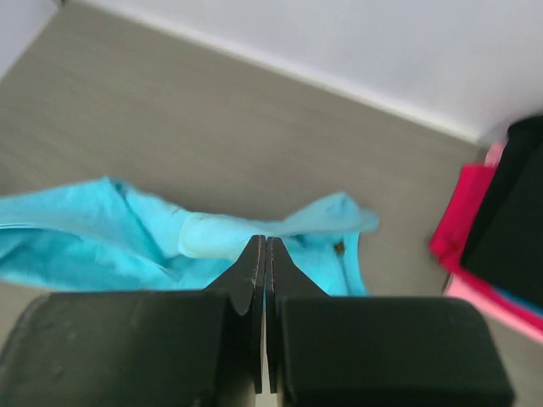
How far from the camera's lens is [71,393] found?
2.9 centimetres

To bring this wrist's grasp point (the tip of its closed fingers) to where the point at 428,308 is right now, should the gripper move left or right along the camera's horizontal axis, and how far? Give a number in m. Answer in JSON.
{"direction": "right", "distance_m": 0.019}

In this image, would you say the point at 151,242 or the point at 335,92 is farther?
the point at 335,92

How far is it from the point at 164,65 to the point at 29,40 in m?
0.346

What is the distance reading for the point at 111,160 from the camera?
0.582 m

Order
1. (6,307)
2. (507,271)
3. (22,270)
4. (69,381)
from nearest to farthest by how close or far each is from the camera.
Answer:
(69,381) → (507,271) → (22,270) → (6,307)

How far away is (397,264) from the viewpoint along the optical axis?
0.454 metres

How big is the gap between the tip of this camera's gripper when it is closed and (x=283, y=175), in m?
0.378

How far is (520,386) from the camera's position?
0.390 metres

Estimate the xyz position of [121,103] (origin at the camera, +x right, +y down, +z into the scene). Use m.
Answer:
(-0.283, -0.188, 0.619)

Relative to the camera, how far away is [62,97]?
2.125 ft

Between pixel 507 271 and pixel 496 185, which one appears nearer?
pixel 507 271

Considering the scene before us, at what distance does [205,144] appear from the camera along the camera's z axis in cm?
56.2

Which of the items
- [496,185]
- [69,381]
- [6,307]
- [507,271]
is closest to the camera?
[69,381]

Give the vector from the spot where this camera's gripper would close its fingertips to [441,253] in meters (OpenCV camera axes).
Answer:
(0.218, 0.047, 0.272)

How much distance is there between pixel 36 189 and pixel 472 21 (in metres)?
0.701

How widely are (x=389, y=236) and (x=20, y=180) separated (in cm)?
64.4

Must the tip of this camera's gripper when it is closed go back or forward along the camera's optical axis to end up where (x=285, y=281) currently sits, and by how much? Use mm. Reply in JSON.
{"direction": "back", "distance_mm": 59}

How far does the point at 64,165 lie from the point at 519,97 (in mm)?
710

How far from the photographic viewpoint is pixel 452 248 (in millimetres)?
415

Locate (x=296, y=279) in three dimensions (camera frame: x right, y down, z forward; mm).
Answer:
(7, 21, 93)

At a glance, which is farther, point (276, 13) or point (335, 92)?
point (335, 92)

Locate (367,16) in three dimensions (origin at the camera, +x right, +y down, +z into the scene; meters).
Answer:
(0.119, -0.233, 0.412)

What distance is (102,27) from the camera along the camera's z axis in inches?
27.22

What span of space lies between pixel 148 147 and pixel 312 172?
28.9 cm

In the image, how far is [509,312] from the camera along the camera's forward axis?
0.390 m

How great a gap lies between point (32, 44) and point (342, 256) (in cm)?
78.2
